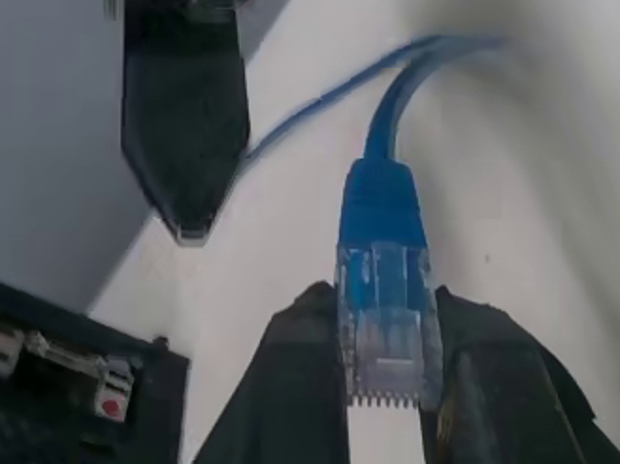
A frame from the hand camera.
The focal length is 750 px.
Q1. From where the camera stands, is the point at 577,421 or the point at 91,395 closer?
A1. The point at 577,421.

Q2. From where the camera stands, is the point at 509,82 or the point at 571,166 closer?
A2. The point at 571,166.

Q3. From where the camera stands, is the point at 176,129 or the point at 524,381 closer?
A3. The point at 524,381.

